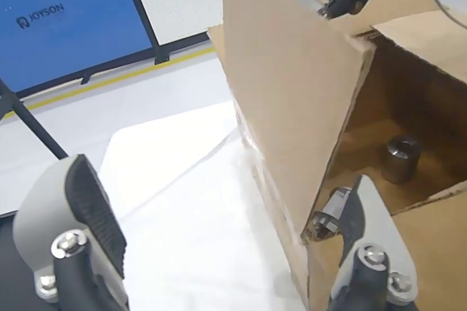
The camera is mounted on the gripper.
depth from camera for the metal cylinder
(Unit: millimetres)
Roughly 320 mm.
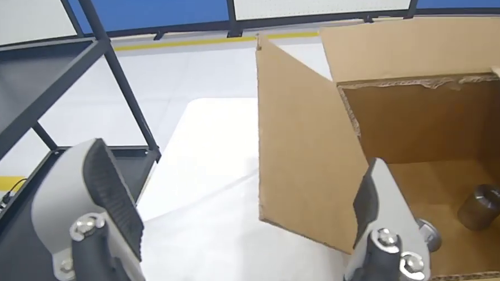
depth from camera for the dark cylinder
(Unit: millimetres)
Roughly 303 mm.
